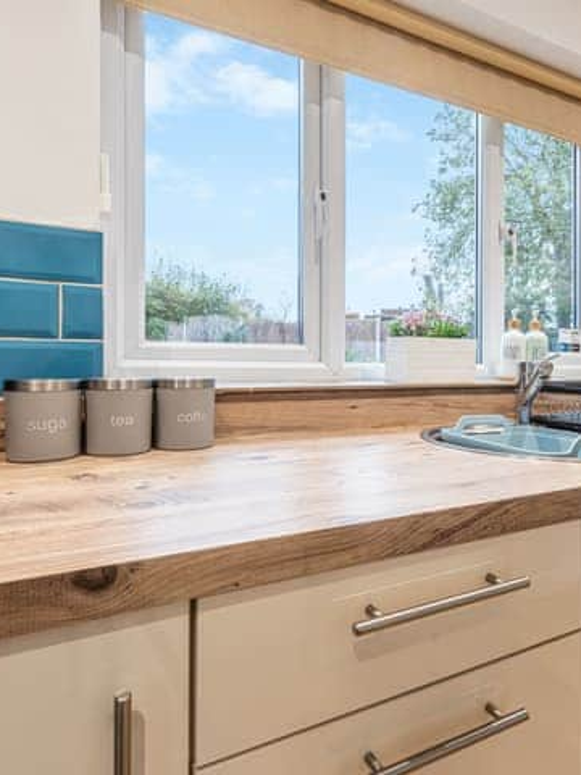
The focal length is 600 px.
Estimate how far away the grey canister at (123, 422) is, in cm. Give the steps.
Endpoints: (118, 378), (118, 456)
Real size ≈ 13.3 cm
Apparent size = 456 − 378 = 78 px
Distance from the camera = focal length × real size ÷ apparent size = 600 × 13.3 ÷ 78 = 102.3 cm
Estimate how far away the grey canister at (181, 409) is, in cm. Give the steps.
Endpoints: (184, 377), (184, 450)
Real size ≈ 13.3 cm
Apparent size = 450 − 377 = 73 px
Distance from the camera = focal length × real size ÷ apparent size = 600 × 13.3 ÷ 73 = 109.3 cm
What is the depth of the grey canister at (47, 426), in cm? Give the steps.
Endpoints: (42, 378), (42, 462)
Real size ≈ 13.5 cm
Apparent size = 462 − 378 = 84 px
Distance from the camera = focal length × real size ÷ apparent size = 600 × 13.5 ÷ 84 = 96.4 cm
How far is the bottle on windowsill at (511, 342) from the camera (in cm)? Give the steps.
Endpoints: (513, 314), (512, 376)
Real size ≈ 19.8 cm
Apparent size = √((513 − 512)² + (376 − 314)²) = 62 px
Distance from the camera = focal length × real size ÷ apparent size = 600 × 19.8 ÷ 62 = 191.6 cm
